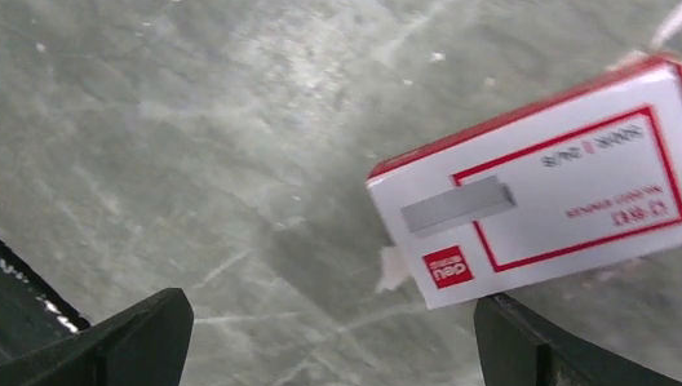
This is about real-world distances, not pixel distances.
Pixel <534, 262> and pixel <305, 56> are 76mm apart.
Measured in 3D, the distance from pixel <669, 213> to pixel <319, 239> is 89mm.
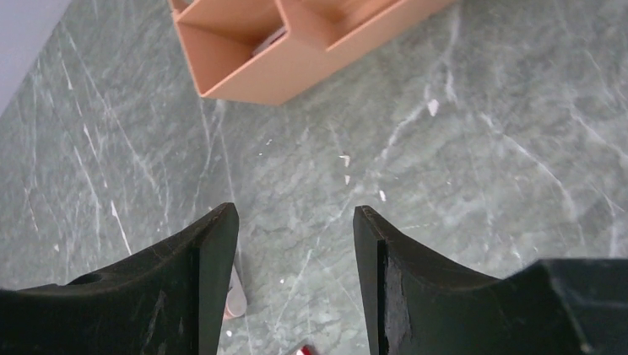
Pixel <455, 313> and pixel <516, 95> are 225mm apart.
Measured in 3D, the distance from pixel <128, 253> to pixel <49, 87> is 291mm.
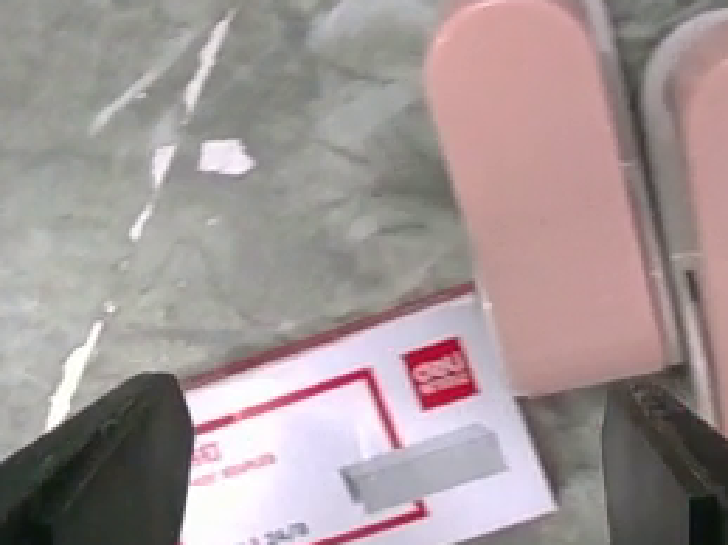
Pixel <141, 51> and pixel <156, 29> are 4mm apart.
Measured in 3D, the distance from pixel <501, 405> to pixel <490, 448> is 7mm.
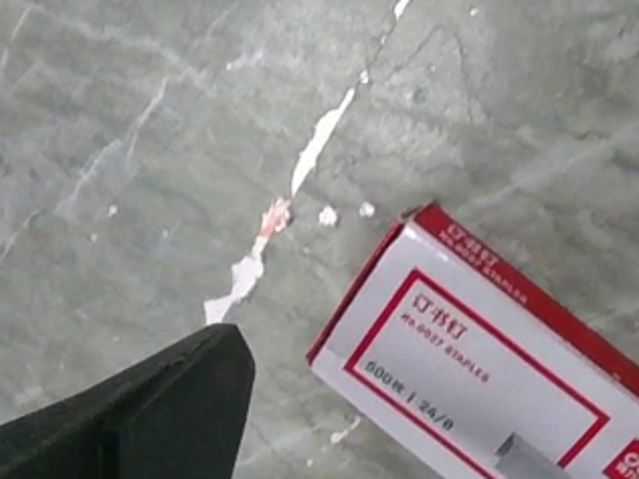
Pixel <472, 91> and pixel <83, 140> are 88mm apart.
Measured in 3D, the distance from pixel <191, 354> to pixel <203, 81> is 64mm.
